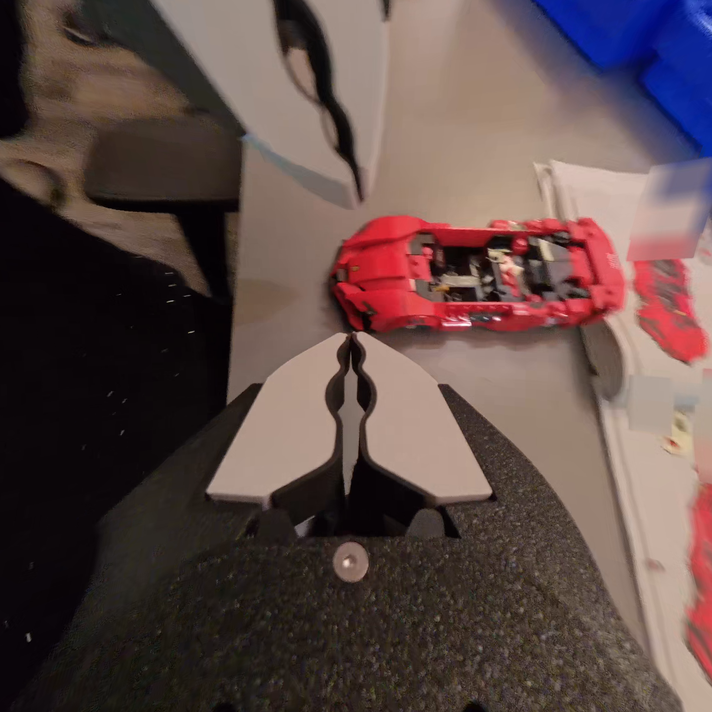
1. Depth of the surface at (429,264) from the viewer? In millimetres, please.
Approx. 183 mm.
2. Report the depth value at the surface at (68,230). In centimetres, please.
Approx. 18.7 cm.
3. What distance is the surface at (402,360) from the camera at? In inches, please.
Approx. 4.2 in.
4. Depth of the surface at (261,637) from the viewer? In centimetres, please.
Approx. 4.2 cm.
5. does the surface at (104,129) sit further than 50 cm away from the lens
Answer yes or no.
No.
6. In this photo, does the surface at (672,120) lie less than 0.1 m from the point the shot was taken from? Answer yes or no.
No.
